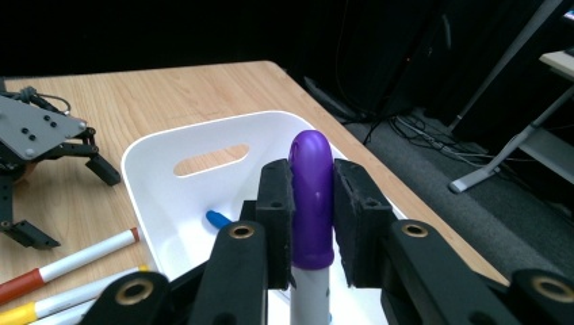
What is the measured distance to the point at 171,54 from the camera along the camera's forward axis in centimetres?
116.6

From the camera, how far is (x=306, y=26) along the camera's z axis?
150.3cm

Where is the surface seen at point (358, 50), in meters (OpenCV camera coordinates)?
(0.401, -0.627, 1.627)

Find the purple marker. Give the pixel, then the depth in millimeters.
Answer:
[312,199], 98 millimeters

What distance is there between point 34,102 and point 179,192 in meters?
0.154

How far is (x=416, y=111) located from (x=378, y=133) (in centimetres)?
53.6

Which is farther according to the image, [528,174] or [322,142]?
[528,174]

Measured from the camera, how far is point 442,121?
7.204 feet

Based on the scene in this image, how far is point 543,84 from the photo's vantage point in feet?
5.431

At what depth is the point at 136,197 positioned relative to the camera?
23.9 centimetres

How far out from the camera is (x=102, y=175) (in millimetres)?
351

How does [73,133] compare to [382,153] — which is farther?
[382,153]

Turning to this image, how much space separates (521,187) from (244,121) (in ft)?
7.145

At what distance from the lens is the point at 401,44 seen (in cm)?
149.7

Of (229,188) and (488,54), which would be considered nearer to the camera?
(229,188)

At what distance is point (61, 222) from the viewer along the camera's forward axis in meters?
0.319

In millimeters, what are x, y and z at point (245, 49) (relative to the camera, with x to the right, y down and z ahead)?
(-188, -536, 1376)

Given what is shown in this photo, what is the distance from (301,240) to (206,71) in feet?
1.911

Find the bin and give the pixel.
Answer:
[163,197]
